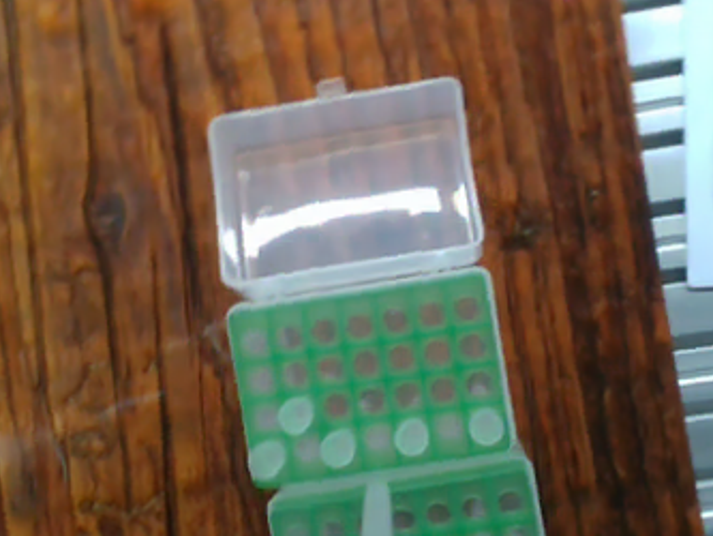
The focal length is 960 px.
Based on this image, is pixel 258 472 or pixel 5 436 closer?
pixel 258 472

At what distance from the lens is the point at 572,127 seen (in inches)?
22.06

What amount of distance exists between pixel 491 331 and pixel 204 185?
0.225 m

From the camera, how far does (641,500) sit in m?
0.561

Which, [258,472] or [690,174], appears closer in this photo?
[258,472]

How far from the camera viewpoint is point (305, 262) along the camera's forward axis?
0.545m

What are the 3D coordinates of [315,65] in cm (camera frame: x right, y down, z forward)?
(-2.4, -11.9, 57.4)

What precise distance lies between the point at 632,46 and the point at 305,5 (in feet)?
0.629

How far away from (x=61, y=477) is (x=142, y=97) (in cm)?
23.4

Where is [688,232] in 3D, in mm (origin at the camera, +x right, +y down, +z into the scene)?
(193, -20, 556)

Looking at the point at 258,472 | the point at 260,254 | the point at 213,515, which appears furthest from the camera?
the point at 213,515

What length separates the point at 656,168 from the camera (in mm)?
557

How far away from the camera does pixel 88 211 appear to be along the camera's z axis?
58.8 cm

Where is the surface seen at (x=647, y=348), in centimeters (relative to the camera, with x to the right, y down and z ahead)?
(17.0, 4.7, 55.9)

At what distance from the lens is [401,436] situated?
1.399ft

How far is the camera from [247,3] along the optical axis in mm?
577

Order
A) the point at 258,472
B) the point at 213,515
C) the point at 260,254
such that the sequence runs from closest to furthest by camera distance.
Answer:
the point at 258,472
the point at 260,254
the point at 213,515

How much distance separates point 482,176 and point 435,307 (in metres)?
0.154

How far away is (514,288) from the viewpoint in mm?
566

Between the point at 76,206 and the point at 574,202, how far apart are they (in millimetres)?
297

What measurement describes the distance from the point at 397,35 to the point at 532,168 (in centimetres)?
11.1

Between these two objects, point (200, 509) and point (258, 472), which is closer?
point (258, 472)

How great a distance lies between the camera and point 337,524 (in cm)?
43.6
